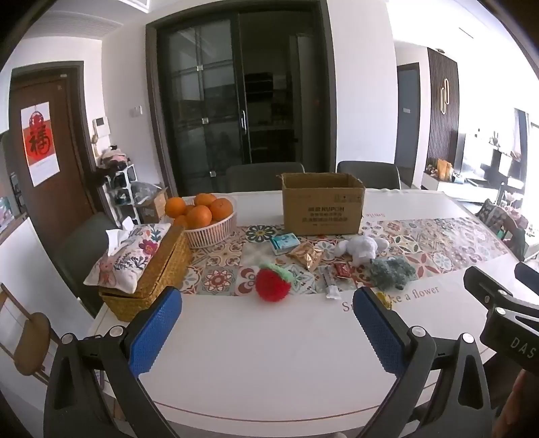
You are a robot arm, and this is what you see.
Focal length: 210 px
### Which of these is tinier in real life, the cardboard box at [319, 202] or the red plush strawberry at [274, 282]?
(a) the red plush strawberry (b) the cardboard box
a

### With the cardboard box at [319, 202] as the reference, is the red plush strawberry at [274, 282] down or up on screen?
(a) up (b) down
b

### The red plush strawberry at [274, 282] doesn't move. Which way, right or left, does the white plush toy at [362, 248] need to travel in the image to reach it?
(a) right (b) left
b

